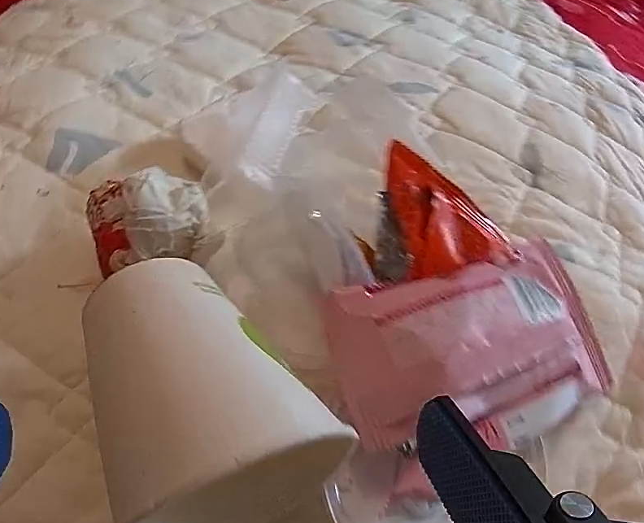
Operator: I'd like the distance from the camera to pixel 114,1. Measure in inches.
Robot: 17.4 in
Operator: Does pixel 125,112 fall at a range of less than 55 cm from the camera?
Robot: yep
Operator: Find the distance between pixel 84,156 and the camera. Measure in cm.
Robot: 27.1 cm
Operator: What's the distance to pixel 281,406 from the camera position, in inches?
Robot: 5.0 in
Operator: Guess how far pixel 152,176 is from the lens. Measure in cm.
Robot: 18.7 cm
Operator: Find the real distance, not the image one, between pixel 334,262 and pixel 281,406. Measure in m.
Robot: 0.073 m
